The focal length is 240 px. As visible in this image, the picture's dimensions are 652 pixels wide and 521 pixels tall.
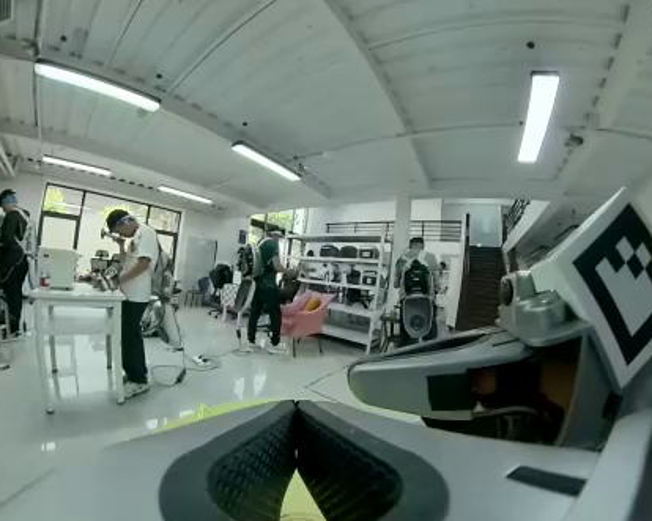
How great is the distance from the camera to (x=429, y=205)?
8.002m

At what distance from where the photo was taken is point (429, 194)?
13.407 ft

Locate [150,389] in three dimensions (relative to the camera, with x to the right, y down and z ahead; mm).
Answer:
(-1479, 1090, 1506)

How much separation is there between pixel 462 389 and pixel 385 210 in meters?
5.966

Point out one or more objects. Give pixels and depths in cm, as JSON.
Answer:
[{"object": "white table", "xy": [79, 304], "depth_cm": 102.7}]

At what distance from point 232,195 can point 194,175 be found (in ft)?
3.307

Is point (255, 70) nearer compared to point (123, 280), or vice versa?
point (123, 280)

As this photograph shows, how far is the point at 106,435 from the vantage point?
85.7cm

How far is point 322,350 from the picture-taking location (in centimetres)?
353.4

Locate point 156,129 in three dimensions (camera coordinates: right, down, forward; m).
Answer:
(-2.322, -1.947, 2.686)

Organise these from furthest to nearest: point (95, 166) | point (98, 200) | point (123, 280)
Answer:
point (98, 200) → point (95, 166) → point (123, 280)

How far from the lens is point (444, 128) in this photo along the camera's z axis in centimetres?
260.4

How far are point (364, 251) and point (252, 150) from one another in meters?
2.418

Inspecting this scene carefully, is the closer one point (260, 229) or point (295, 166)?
point (295, 166)

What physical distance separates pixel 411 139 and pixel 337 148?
1.071 meters

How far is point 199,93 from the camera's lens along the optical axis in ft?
7.179

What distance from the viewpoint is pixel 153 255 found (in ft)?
5.011

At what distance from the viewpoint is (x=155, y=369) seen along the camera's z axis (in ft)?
6.149
